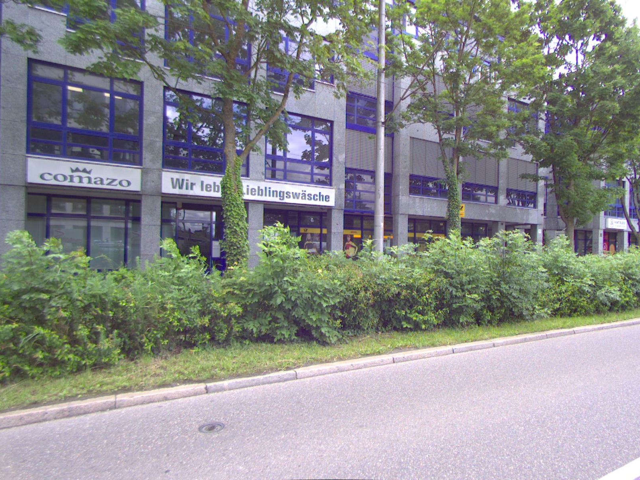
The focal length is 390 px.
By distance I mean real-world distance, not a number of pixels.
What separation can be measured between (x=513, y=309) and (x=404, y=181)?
12278mm

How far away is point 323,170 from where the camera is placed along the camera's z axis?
56.4 feet

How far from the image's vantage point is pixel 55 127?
12.6 meters

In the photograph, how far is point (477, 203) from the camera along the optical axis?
21.8 m

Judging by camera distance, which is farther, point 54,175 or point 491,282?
point 54,175

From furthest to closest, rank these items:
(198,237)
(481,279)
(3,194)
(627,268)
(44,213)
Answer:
(198,237), (44,213), (3,194), (627,268), (481,279)

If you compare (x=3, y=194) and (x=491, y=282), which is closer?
(x=491, y=282)

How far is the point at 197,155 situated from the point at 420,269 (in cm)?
1038

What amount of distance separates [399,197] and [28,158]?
46.9ft

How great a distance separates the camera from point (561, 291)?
342 inches

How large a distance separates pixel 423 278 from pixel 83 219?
13764mm

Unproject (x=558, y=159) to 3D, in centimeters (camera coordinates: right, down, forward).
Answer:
(1048, -341, 1692)

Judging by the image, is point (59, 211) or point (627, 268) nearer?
point (627, 268)

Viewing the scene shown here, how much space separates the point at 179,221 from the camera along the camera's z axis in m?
16.7

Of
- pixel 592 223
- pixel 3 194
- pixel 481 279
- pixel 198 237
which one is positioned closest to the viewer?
pixel 481 279

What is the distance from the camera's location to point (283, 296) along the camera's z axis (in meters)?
5.47

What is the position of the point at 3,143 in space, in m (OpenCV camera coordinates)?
(-9.18, -2.70, 11.82)

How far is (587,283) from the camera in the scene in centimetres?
910

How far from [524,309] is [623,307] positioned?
4437mm

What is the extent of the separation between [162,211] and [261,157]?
15.9ft

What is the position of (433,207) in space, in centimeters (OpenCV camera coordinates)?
(584, -162, 2009)

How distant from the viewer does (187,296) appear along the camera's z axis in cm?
511

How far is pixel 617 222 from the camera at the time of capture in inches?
1149
